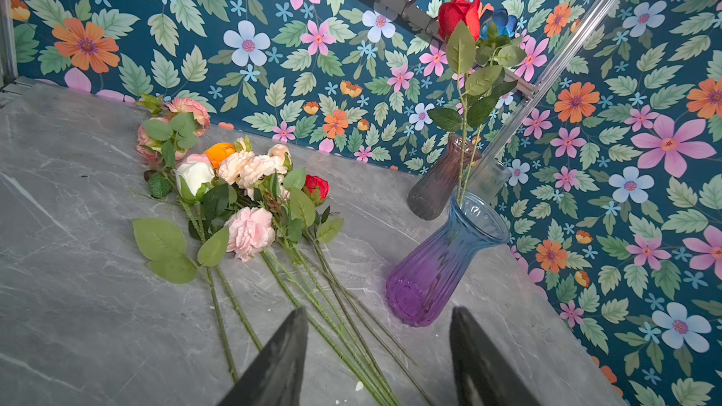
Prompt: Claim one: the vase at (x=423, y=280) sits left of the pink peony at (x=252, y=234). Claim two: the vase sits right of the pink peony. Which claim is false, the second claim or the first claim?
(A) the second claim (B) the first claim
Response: B

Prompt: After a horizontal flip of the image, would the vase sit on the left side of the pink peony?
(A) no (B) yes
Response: B

